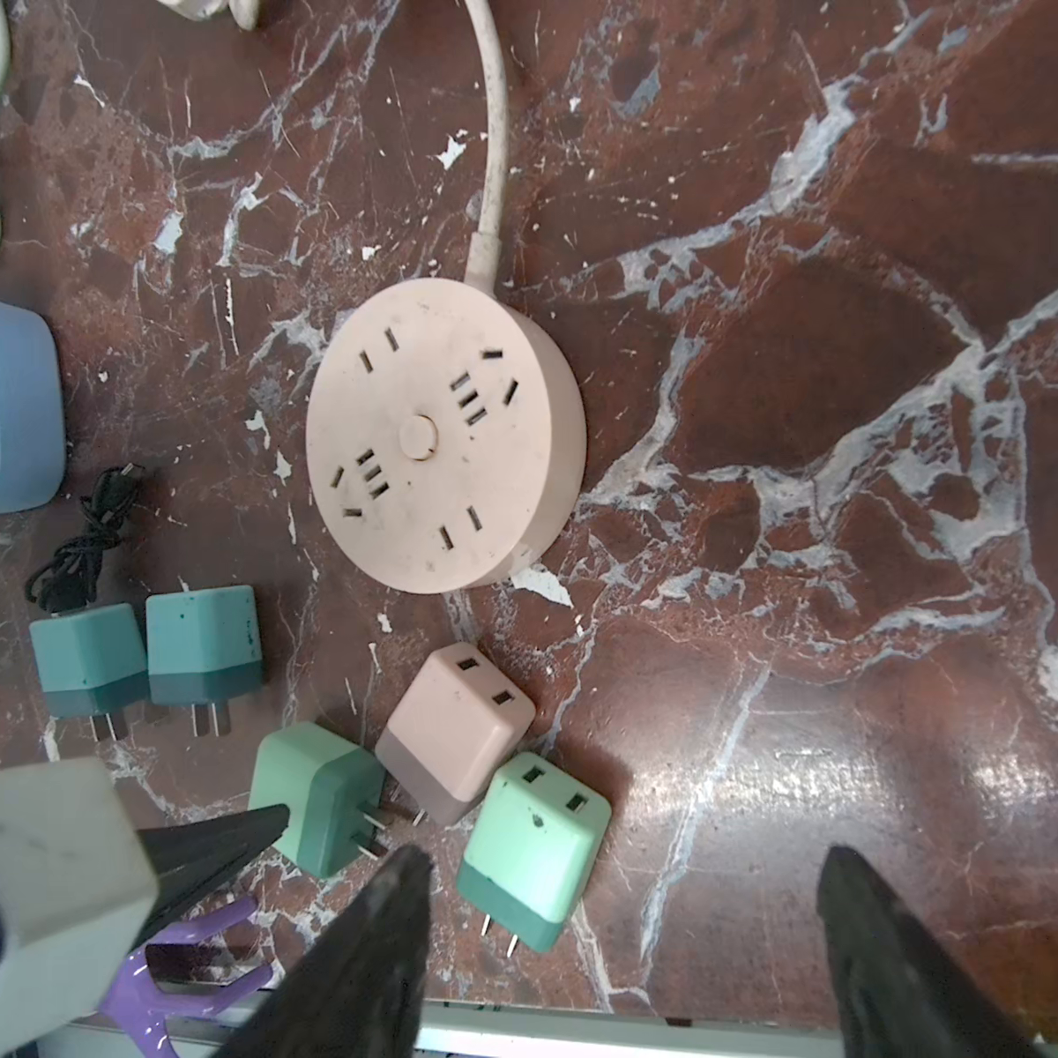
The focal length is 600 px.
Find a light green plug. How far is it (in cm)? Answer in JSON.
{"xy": [535, 851], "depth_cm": 19.9}
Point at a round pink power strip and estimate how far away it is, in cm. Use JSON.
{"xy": [444, 435], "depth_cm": 20.1}
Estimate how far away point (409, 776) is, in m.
0.215
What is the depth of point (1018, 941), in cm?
17.4
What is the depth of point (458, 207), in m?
0.228
